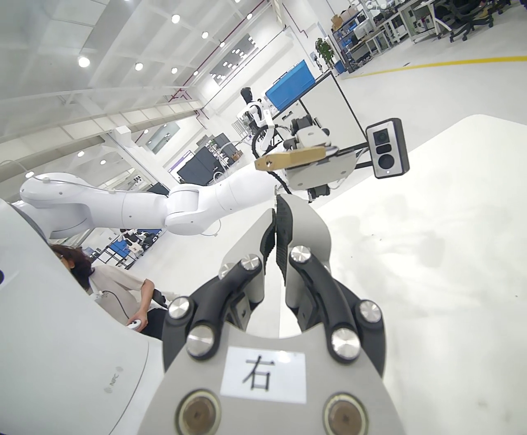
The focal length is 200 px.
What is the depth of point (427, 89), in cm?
214.9
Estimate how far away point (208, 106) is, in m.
5.645
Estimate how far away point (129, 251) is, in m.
4.416
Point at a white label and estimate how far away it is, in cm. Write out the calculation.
Location: (255, 373)
Endpoints: (224, 371), (306, 378)
Apparent size = sqrt((306 - 224)**2 + (378 - 371)**2) = 82 px
Real size ~ 2.2 cm
Distance = focal length * real size / apparent size = 200 * 2.2 / 82 = 5.4 cm
